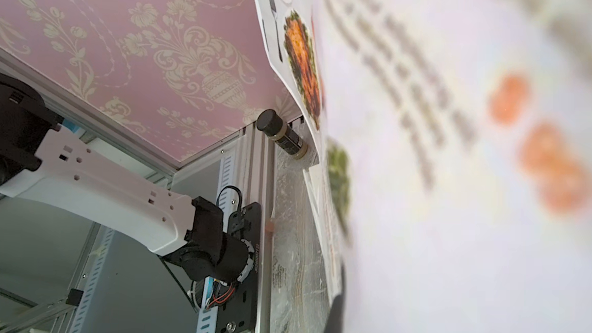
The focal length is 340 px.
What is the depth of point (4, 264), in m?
1.209
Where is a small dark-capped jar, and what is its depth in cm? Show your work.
Pixel: (284, 135)
Edge pixels: (259, 114), (306, 152)
Size in pixels = sqrt((306 - 259)^2 + (152 - 114)^2) = 60 px
Actual size ≈ 11.2 cm
Depth = focal length * actual size / size in pixels = 340 * 11.2 / 60 = 63.5 cm
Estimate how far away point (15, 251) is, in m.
1.160
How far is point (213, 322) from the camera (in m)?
0.546
